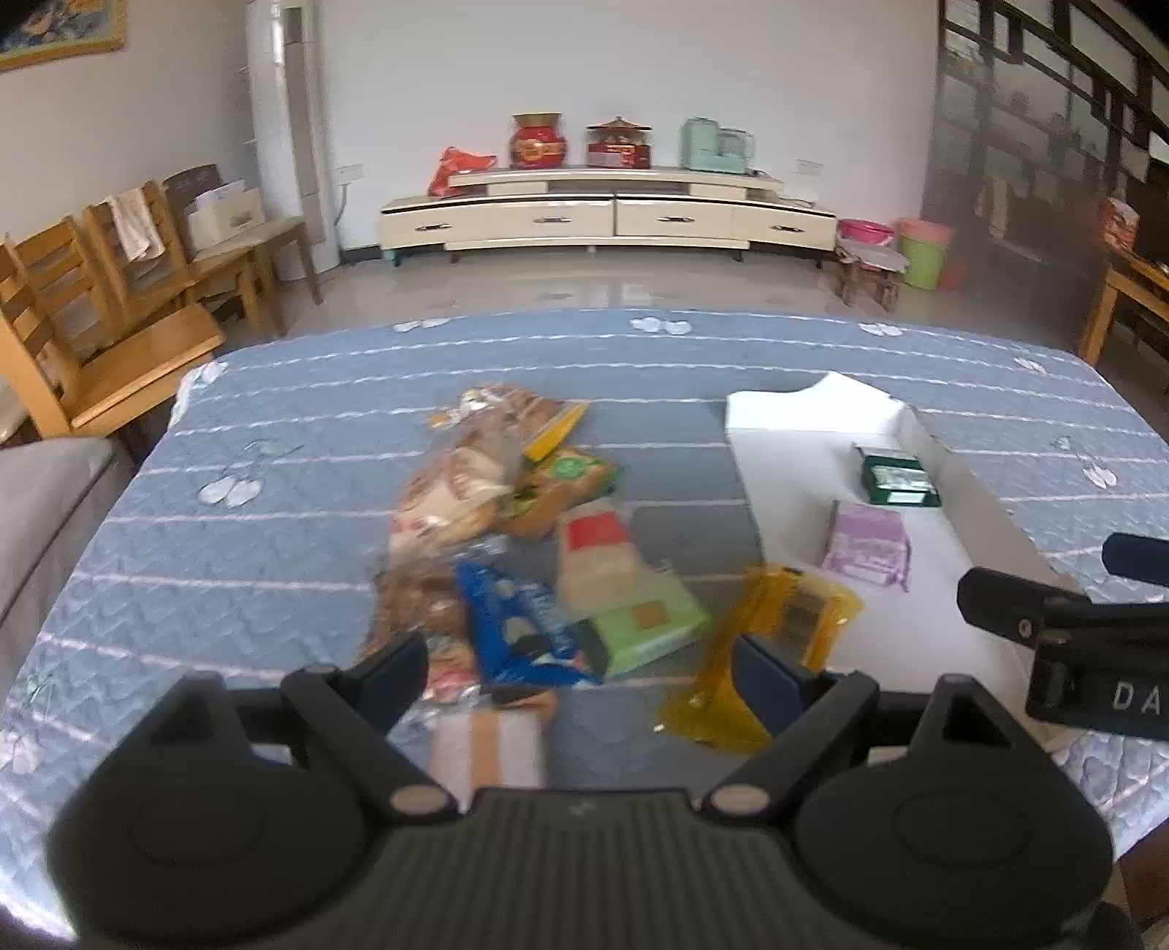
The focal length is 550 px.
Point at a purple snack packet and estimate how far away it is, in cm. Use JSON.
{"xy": [866, 542], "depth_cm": 28.4}
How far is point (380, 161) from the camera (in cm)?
216.0
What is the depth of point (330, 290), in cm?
216.7
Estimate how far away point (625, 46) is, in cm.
181.5
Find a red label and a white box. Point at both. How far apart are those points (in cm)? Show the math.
Red label: at (594, 529), depth ~ 27.6 cm
White box: at (237, 213), depth ~ 159.6 cm
Gap across the image ~ 182.3 cm
Depth gap = 159.6 - 27.6 = 132.0 cm
Straight-line distance = sqrt(gap across the image**2 + depth gap**2) = sqrt(182.3**2 + 132.0**2) = 225.1 cm
